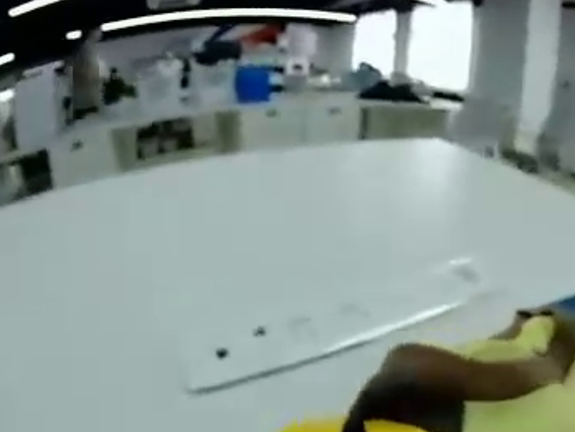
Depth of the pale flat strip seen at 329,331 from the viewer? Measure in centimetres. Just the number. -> 23.8
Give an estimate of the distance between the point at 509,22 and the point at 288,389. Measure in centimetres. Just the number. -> 451.3
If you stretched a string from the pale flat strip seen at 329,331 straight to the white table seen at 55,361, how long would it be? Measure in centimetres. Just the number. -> 21.9
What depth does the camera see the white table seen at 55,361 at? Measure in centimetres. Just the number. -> 21.4
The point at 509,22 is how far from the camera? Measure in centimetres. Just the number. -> 305.7
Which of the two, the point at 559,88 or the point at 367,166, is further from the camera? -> point at 559,88
